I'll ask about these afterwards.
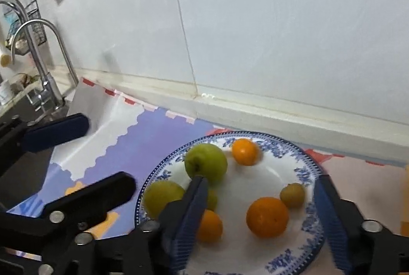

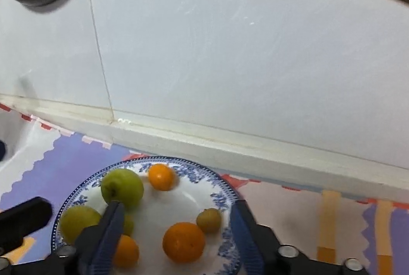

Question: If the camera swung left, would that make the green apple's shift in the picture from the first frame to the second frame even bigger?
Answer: No

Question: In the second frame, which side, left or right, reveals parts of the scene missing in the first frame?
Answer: Right

